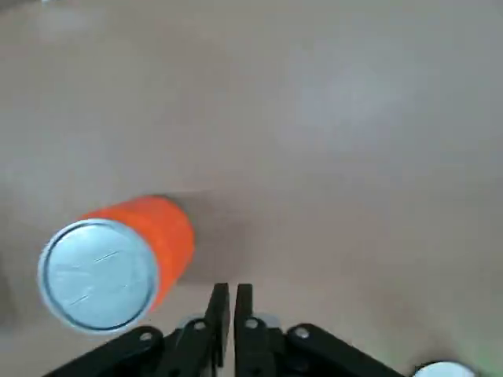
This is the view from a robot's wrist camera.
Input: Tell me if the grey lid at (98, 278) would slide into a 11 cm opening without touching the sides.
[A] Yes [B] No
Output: B
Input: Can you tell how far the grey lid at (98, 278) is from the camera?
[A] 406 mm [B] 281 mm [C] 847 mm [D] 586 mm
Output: A
